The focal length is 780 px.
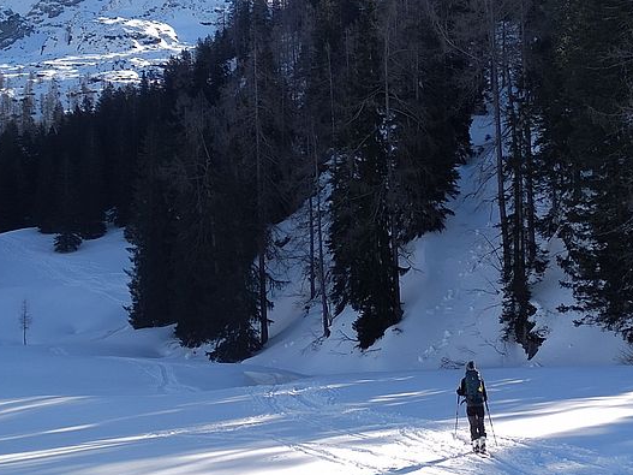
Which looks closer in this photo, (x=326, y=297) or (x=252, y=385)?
(x=252, y=385)

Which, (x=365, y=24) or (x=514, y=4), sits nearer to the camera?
(x=514, y=4)

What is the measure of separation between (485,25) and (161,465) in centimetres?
2065

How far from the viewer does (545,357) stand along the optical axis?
2648cm

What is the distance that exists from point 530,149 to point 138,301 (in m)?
31.0

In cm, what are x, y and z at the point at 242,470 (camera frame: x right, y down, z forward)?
(-107, 344, 1177)

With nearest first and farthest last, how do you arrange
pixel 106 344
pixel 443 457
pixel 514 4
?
pixel 443 457
pixel 514 4
pixel 106 344

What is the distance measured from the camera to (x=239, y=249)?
39.9 metres

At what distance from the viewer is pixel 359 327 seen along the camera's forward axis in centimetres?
3309

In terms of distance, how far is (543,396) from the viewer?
1735 cm

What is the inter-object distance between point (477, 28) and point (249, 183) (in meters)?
15.9

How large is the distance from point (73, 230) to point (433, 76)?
5050 cm

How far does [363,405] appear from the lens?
18.9m

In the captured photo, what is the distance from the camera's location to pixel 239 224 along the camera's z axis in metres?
39.9

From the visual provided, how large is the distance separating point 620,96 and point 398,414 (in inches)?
503

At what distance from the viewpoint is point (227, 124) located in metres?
43.4

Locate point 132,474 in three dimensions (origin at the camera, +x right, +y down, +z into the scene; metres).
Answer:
(-2.67, 3.48, 11.85)

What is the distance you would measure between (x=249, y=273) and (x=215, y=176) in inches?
213

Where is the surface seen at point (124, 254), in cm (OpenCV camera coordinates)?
(-1732, 147, 7309)

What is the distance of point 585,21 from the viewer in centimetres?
2425

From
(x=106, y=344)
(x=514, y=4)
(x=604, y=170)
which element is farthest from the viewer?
(x=106, y=344)

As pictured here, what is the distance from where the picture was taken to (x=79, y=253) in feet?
247
